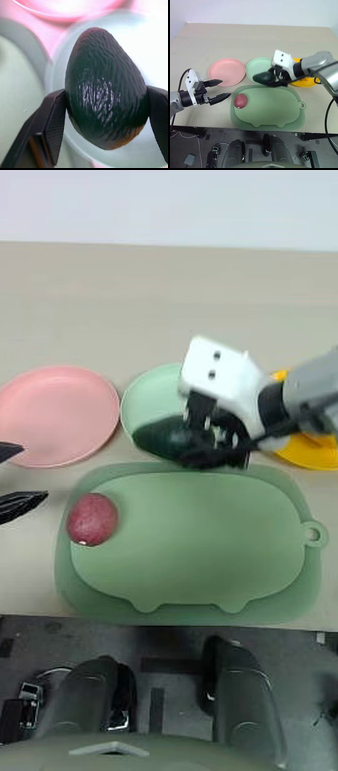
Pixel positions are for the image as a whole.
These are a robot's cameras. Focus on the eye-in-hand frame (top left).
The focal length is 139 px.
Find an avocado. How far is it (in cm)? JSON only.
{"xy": [104, 87], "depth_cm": 7.6}
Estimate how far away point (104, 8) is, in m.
0.192
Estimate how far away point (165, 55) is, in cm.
19.4
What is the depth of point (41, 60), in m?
0.174
